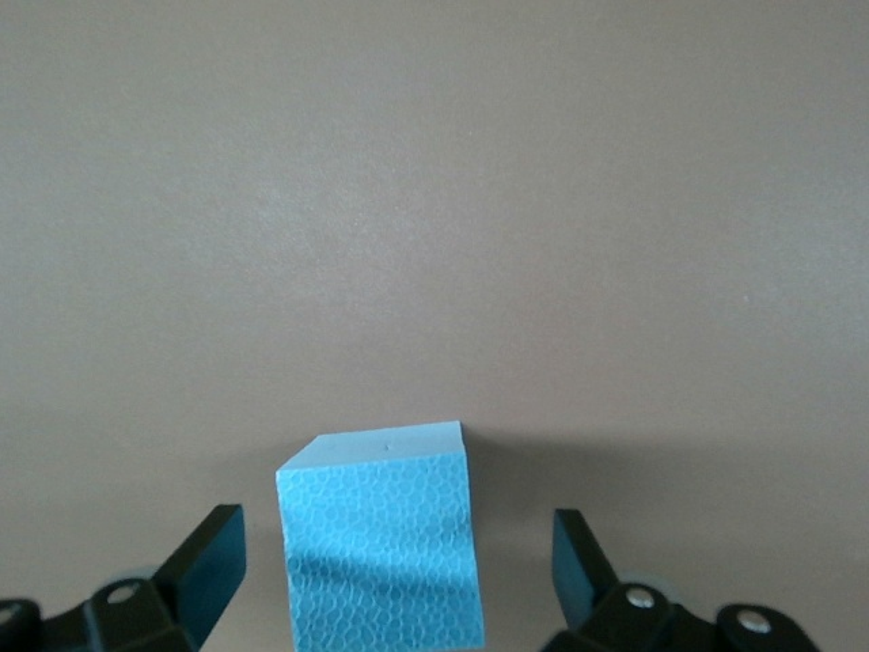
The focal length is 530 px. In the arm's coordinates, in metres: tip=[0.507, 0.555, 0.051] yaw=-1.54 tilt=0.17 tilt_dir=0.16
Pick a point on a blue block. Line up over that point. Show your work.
Blue block: pixel (383, 537)
Going straight down, the gripper lands at: (403, 519)
Error right in the picture ~ -0.005 m
Error up in the picture ~ -0.001 m
Picture right, in the arm's axes = (cos(yaw), sin(yaw)) = (cos(-1.54), sin(-1.54)) = (0.031, -1.000)
Picture up, in the arm's axes = (-sin(yaw), cos(yaw)) = (1.000, 0.031)
Move = error right * picture right + error up * picture up = -0.005 * (0.031, -1.000) + (-0.001) * (1.000, 0.031) = (-0.001, 0.005) m
Target = tip + move = (0.507, 0.555) + (-0.001, 0.005) = (0.506, 0.560) m
Length of the move = sqrt((-0.001)**2 + 0.005**2) = 0.005 m
Lined up before moving (within 0.02 m)? 0.005 < 0.02, so yes
